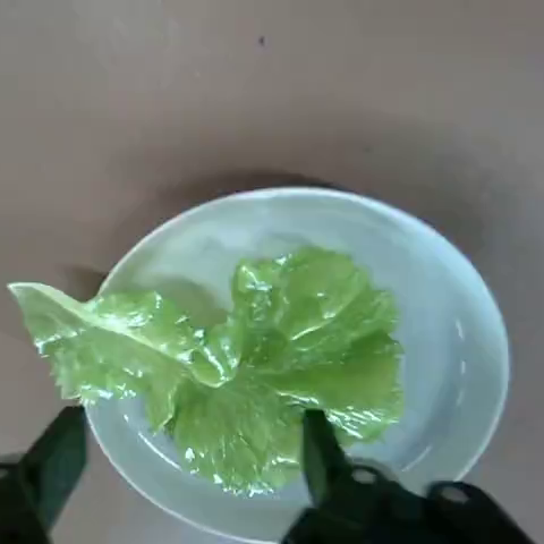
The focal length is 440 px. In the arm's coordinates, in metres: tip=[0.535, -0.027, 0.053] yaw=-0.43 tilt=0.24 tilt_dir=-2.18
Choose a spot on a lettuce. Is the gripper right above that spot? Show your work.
Lettuce: pixel (304, 340)
Spot straight below the gripper: (204, 369)
Offset right in the picture ≈ 0.042 m
Offset up in the picture ≈ 0.012 m
Picture right, in the arm's axes = (cos(yaw), sin(yaw)) = (cos(-0.43), sin(-0.43)) = (0.909, -0.417)
Picture up, in the arm's axes = (-sin(yaw), cos(yaw)) = (0.417, 0.909)
Move = offset right * picture right + offset up * picture up = 0.042 * (0.909, -0.417) + 0.012 * (0.417, 0.909) = (0.043, -0.007) m
New position = tip + move = (0.535, -0.027) + (0.043, -0.007) = (0.578, -0.034) m
Length of the move = sqrt(0.043^2 + (-0.007)^2) = 0.044 m
Lined up (within 0.02 m)? 0.044 >= 0.02, so no
